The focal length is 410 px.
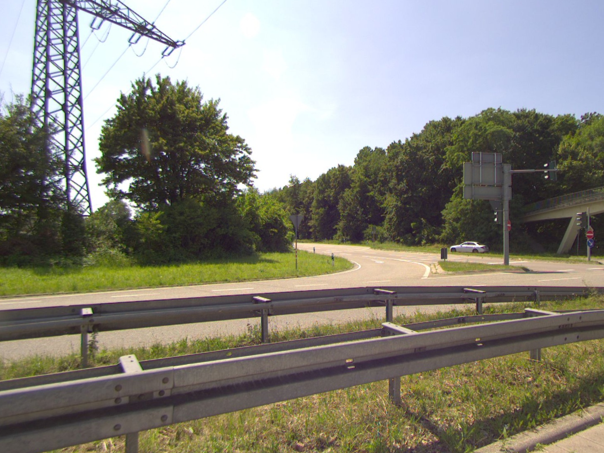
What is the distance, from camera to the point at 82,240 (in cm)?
2148

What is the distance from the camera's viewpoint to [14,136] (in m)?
22.1

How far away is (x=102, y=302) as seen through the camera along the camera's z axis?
1034cm

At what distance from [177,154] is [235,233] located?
5.73 meters

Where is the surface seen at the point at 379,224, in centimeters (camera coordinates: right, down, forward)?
(1507, -45, 7837)

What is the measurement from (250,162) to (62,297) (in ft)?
61.1

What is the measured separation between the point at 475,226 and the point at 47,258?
47449 mm

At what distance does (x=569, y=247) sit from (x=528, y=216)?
6408 millimetres

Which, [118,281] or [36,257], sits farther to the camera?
[36,257]

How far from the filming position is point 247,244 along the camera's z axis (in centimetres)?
2874

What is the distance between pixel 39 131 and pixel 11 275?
374 inches

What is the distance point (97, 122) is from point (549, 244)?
4963 cm

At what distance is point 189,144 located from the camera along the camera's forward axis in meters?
25.5

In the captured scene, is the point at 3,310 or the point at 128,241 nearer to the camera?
the point at 3,310

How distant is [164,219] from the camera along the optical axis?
75.6 ft

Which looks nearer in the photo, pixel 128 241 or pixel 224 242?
pixel 128 241

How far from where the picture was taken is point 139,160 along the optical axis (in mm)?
27456

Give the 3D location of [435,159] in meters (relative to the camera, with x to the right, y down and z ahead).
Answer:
(21.84, -10.58, 65.24)

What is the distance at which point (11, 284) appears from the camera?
13151 millimetres

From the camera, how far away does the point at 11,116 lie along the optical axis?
839 inches

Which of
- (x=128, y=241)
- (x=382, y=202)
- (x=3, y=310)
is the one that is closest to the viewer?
(x=3, y=310)

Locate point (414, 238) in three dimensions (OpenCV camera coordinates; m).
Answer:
(18.02, 1.79, 63.84)

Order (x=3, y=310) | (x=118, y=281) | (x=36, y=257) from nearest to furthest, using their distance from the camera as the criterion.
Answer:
(x=3, y=310) → (x=118, y=281) → (x=36, y=257)
